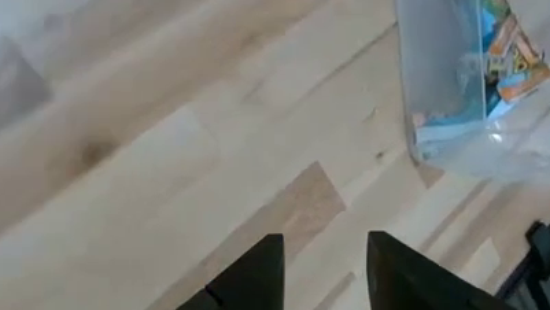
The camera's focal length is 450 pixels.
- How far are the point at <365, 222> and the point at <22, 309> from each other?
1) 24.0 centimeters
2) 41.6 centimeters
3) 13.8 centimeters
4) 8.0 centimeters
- 1)
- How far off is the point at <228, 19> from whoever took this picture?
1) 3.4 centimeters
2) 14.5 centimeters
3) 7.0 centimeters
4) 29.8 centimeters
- 4)
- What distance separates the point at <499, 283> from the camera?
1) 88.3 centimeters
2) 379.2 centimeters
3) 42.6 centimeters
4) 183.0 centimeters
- 3)
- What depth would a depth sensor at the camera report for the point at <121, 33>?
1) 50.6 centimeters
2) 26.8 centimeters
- 2)
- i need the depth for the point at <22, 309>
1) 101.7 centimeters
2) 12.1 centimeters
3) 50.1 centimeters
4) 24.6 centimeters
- 4)
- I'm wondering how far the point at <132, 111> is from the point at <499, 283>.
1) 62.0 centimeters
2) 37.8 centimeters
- 2)
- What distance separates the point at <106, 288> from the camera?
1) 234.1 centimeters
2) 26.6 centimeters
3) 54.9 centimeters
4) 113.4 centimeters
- 2)
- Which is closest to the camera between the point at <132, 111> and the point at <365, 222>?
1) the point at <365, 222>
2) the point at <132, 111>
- 2)
